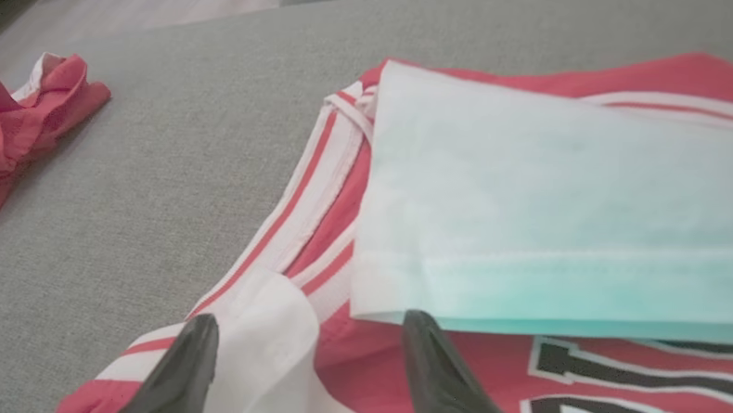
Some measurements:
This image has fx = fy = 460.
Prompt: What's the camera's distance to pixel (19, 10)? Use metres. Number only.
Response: 1.969

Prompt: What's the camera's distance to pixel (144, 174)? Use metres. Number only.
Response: 0.230

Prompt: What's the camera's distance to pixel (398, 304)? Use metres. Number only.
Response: 0.119

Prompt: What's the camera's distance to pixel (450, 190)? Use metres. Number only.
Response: 0.130

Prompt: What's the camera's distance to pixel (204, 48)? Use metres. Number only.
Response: 0.326

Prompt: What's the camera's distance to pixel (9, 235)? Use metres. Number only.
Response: 0.228

